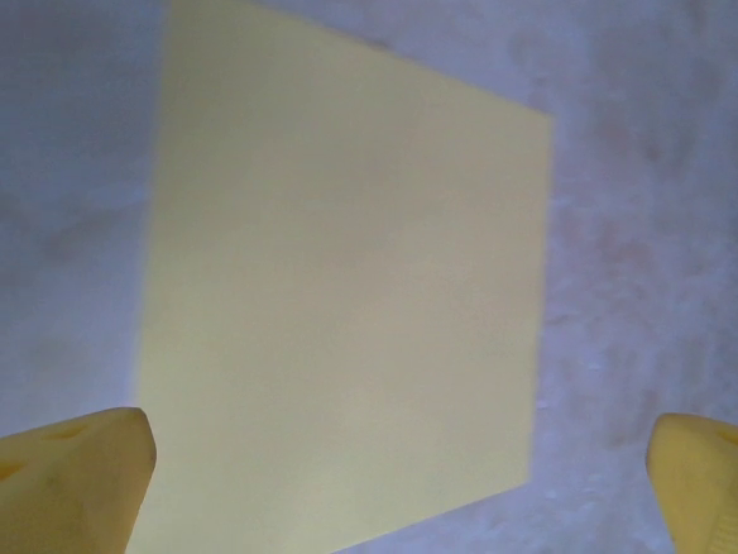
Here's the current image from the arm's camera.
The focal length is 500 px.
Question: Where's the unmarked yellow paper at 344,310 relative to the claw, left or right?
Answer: left

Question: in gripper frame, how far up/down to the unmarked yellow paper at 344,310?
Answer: 0.031m down

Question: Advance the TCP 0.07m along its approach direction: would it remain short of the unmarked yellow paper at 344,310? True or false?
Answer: true

